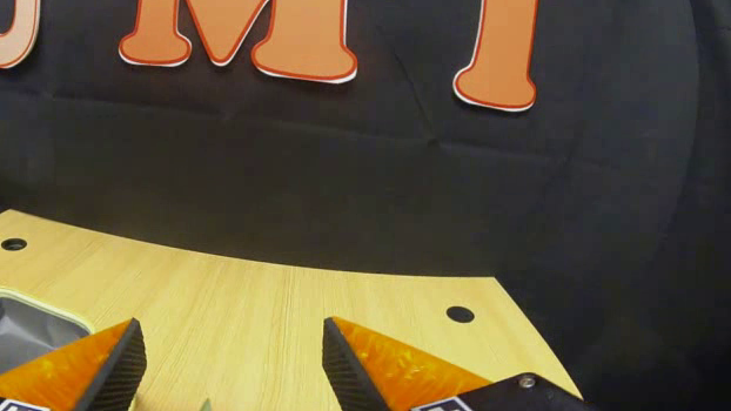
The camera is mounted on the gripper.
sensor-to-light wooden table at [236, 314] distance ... 52.5 cm.
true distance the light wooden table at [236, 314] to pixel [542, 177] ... 57.7 cm.
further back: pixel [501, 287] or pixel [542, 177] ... Pixel [501, 287].
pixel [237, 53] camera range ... 47.4 cm.
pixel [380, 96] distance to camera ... 53.6 cm.
